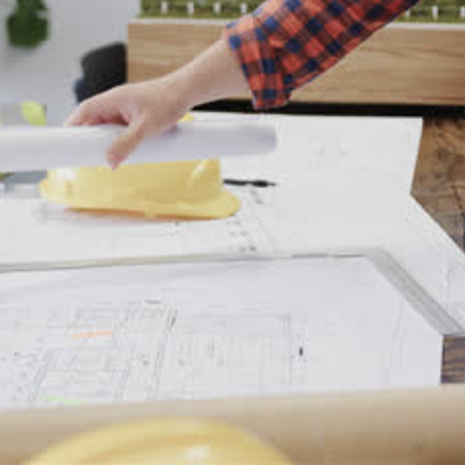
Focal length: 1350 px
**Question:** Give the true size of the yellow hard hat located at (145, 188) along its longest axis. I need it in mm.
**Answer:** around 264 mm

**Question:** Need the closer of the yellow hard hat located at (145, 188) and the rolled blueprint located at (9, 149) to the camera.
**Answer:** The rolled blueprint.

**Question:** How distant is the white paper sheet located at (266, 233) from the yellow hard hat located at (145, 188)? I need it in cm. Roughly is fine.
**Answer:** 18 cm or so.

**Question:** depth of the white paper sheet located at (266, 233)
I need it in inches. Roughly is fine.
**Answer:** Its depth is about 68 in.

